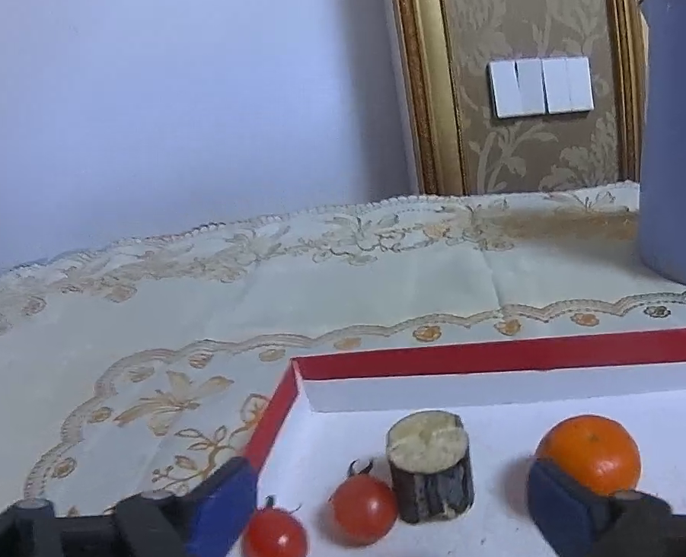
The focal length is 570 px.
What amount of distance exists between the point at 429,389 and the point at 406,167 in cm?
72.2

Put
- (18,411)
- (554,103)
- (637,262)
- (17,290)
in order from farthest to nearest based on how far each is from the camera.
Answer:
(554,103), (17,290), (637,262), (18,411)

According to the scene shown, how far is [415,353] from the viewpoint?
0.935ft

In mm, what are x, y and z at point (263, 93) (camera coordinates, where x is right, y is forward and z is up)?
(-135, 908, 309)

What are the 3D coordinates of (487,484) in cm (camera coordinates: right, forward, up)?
(6.2, 23.0, -8.9)

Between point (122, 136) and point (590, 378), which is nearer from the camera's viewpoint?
point (590, 378)

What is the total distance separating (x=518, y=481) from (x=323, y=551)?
9.0 centimetres

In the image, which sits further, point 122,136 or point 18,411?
point 122,136

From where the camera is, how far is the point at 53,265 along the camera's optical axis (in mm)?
702

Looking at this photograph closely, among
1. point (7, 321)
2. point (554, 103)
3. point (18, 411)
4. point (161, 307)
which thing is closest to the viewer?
point (18, 411)

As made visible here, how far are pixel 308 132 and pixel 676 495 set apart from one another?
83.6cm

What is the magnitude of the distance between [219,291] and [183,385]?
0.482ft

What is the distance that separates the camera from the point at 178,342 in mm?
421

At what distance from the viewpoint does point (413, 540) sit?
210 millimetres

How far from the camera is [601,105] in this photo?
0.846 m

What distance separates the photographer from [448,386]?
283 mm

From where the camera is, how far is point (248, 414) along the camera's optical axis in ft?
1.036

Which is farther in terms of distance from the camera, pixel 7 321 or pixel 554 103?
pixel 554 103

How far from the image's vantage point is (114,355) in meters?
0.423

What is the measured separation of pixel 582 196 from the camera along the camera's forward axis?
0.585 m

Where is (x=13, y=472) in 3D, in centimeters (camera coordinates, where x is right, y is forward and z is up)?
(-21.0, 29.8, -11.5)

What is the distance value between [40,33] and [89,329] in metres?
0.670

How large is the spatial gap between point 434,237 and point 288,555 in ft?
1.249
